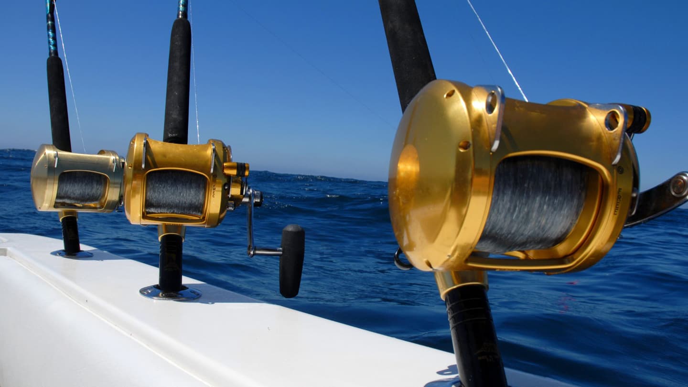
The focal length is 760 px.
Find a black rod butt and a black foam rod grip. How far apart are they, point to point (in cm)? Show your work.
Black rod butt: pixel (474, 337), depth ≈ 49.3 cm
Black foam rod grip: pixel (177, 83), depth ≈ 94.0 cm
Difference in the image plane ≈ 37.1 cm
Depth difference = 94.0 - 49.3 = 44.7 cm
Straight-line distance = sqrt(difference in the image plane^2 + depth difference^2) = sqrt(37.1^2 + 44.7^2) = 58.1 cm
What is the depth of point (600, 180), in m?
0.46
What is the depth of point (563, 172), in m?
0.47
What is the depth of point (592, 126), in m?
0.45
